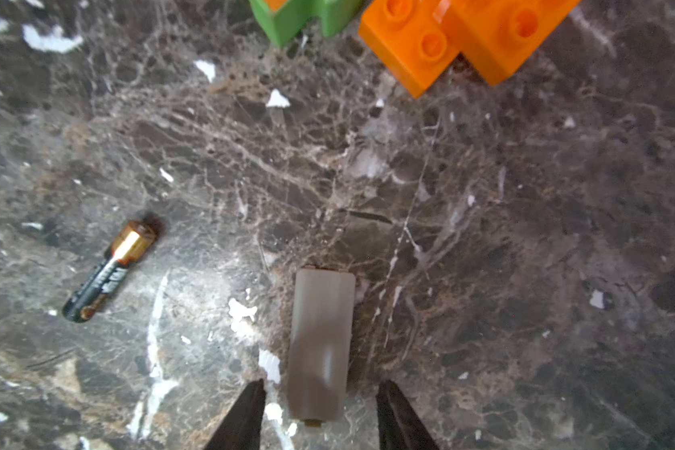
Q: Which of the orange brick at (401, 30) or the battery at (127, 248) could be slid right, as the camera sees it, without getting any closer to the other?
A: The orange brick.
Q: A curtain drawn sideways across the camera's view hides the battery at (127, 248) sooner than the orange brick at (401, 30). Was it drawn from the right or left?
A: Left.
